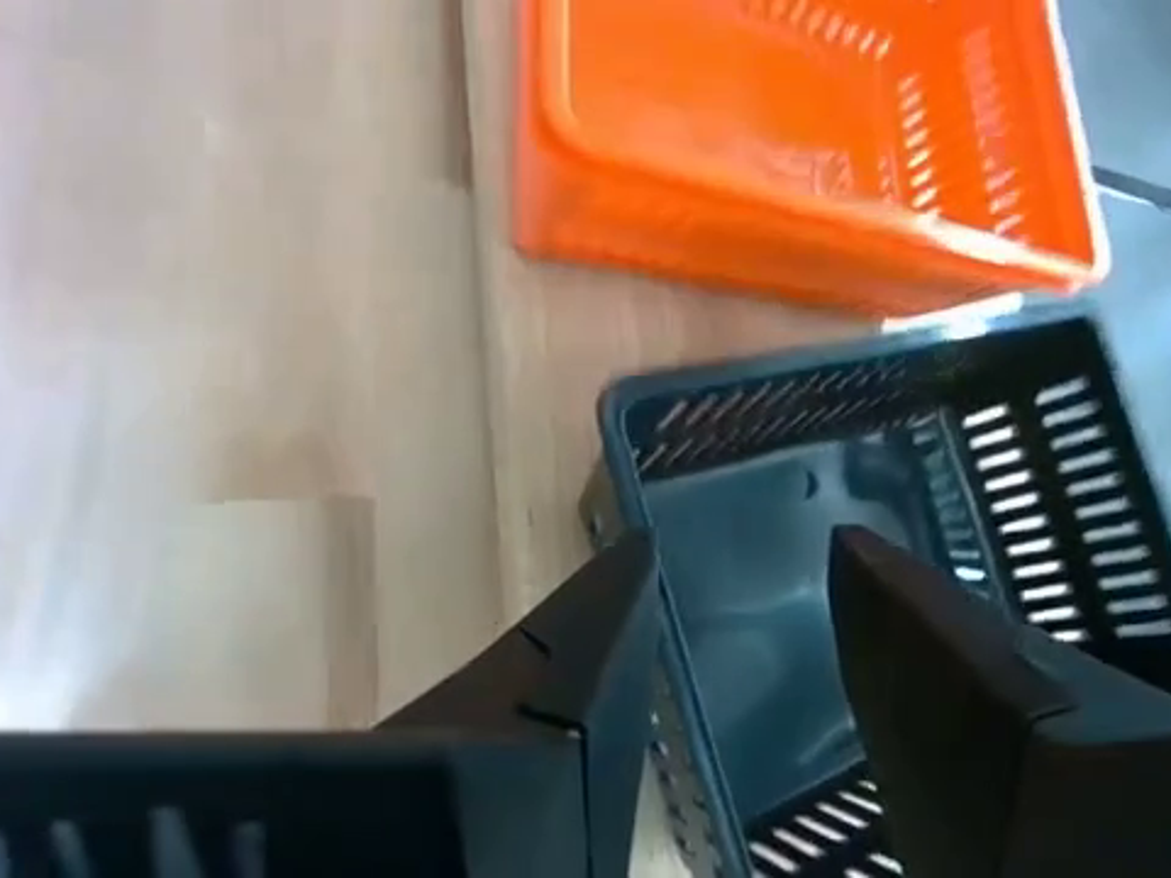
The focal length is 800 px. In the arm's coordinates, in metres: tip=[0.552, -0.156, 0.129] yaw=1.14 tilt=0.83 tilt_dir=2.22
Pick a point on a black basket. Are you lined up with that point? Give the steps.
Black basket: pixel (938, 488)
Spot straight below the gripper: (503, 654)
Gap right in the image ≈ 0.121 m
Gap up in the image ≈ 0.051 m
Image right, in the arm's axes = (cos(yaw), sin(yaw)) = (cos(1.14), sin(1.14)) = (0.418, 0.909)
Image up, in the arm's axes = (-sin(yaw), cos(yaw)) = (-0.909, 0.418)
Move = gap right × image right + gap up × image up = 0.121 × (0.418, 0.909) + 0.051 × (-0.909, 0.418) = (0.004, 0.131) m
Target = tip + move = (0.552, -0.156) + (0.004, 0.131) = (0.556, -0.025) m
Distance to move = √(0.004² + 0.131²) = 0.131 m
Lined up (within 0.02 m)? 0.131 ≥ 0.02, so no
